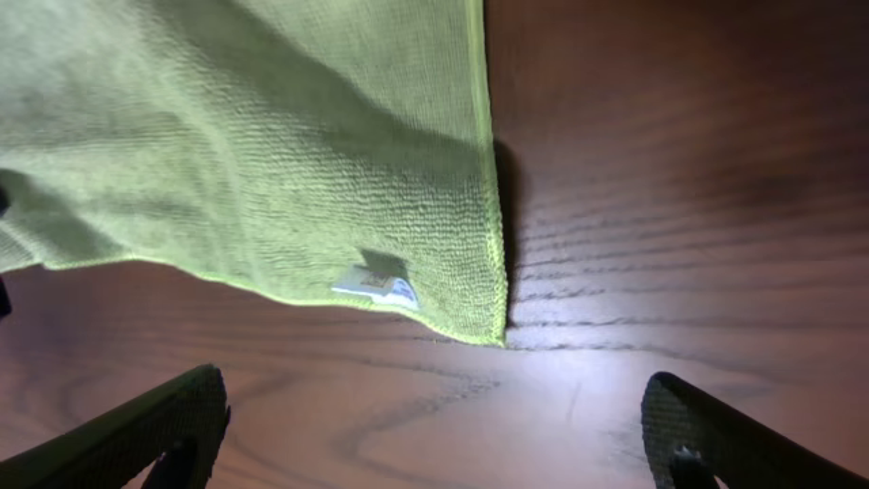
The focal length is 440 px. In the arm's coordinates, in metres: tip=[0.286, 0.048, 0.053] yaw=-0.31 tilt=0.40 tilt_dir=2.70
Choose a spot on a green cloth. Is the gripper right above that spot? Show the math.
Green cloth: pixel (246, 137)
Spot straight below the gripper: (505, 281)
Gap right in the picture ≈ -0.099 m
Gap up in the picture ≈ 0.044 m
Picture right, in the arm's axes = (cos(yaw), sin(yaw)) = (cos(-0.31), sin(-0.31)) = (0.952, -0.305)
Picture up, in the arm's axes = (-sin(yaw), cos(yaw)) = (0.305, 0.952)
Move = gap right × picture right + gap up × picture up = -0.099 × (0.952, -0.305) + 0.044 × (0.305, 0.952) = (-0.081, 0.072) m
Goal = tip + move = (0.286, 0.048) + (-0.081, 0.072) = (0.205, 0.120) m
Distance to move = √((-0.081)² + 0.072²) = 0.108 m
Lined up (within 0.02 m)? 0.108 ≥ 0.02, so no
